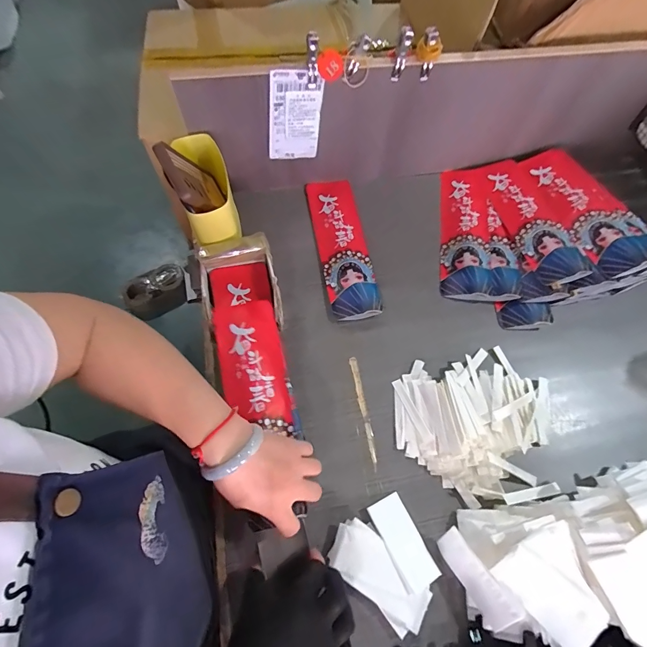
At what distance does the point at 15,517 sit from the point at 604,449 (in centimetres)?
63.0

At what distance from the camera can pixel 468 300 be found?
0.557 m

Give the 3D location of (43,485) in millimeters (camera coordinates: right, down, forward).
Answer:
(-166, 96, 213)

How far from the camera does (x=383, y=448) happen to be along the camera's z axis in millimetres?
473

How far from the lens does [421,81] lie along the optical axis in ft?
1.685

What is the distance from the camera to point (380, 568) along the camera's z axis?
0.405 meters

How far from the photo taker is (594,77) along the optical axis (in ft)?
1.778

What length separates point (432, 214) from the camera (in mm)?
628

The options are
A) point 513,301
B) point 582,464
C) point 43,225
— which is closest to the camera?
point 582,464

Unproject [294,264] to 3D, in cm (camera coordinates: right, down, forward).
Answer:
(-4.7, -9.6, 58.5)

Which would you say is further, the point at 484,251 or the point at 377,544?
the point at 484,251

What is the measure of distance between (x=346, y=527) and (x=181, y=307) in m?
1.023

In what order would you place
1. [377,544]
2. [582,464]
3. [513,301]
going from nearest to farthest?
[377,544] → [582,464] → [513,301]

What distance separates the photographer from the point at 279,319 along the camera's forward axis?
0.518 metres

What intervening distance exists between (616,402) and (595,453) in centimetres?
9.1

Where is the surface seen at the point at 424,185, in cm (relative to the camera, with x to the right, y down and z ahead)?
(18.3, -25.1, 65.3)

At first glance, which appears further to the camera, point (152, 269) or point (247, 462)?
point (152, 269)

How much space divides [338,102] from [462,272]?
0.317 meters

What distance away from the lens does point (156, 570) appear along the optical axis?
11.14 inches

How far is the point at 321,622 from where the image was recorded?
0.338 metres

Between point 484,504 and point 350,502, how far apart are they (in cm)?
16.5

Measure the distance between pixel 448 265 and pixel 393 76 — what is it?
0.285 m

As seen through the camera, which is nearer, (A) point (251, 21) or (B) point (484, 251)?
(B) point (484, 251)
